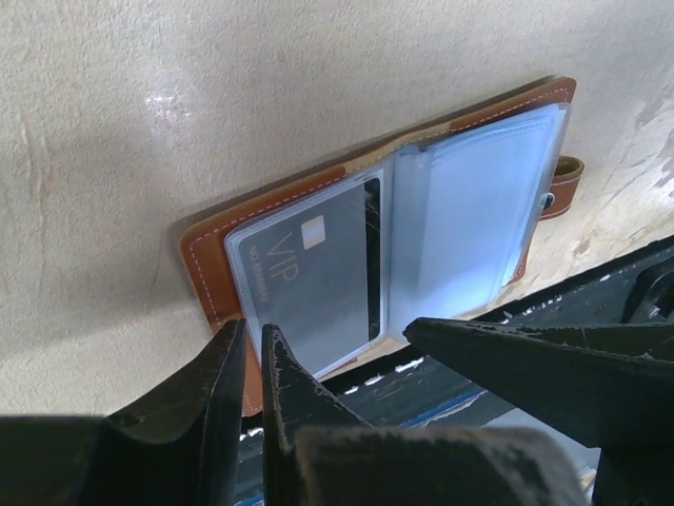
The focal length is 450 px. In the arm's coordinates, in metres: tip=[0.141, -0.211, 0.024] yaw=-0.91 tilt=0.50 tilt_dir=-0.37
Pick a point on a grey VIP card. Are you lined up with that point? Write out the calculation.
Grey VIP card: pixel (302, 255)
Spot straight below the gripper: (242, 313)
Offset right in the image ≈ 0.024 m
Offset up in the image ≈ 0.017 m
Image right, in the arm's axes = (cos(yaw), sin(yaw)) = (cos(-0.91), sin(-0.91)) = (0.614, -0.790)
Image up, in the arm's axes = (-sin(yaw), cos(yaw)) = (0.790, 0.614)
Move = offset right * image right + offset up * image up = 0.024 * (0.614, -0.790) + 0.017 * (0.790, 0.614) = (0.028, -0.009) m
Target = tip + move = (0.141, -0.211) + (0.028, -0.009) = (0.169, -0.220) m
Length of the move = sqrt(0.028^2 + (-0.009)^2) = 0.029 m
Lined up (within 0.02 m)? 0.029 >= 0.02, so no
